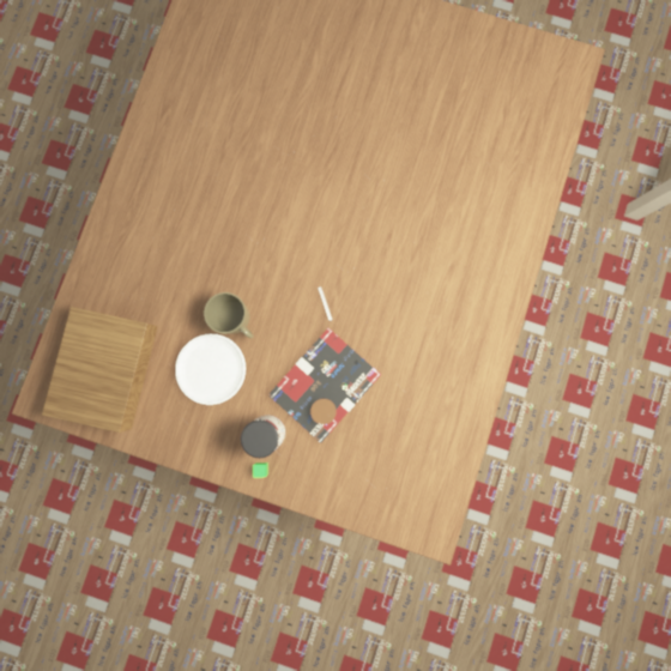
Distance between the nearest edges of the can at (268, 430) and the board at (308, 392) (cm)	2.2
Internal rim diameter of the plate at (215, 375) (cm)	14.2
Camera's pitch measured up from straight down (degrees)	5
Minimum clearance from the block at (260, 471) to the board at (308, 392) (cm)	10.8
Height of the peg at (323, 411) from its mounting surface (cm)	1.6
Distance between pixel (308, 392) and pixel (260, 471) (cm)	19.1
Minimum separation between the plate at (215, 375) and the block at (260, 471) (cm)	14.8
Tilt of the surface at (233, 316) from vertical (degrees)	90
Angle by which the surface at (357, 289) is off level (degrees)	0
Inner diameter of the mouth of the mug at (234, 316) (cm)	8.0
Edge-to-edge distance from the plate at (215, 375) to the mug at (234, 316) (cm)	1.0
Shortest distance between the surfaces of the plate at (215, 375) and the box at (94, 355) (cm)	6.4
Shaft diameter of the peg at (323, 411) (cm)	5.3
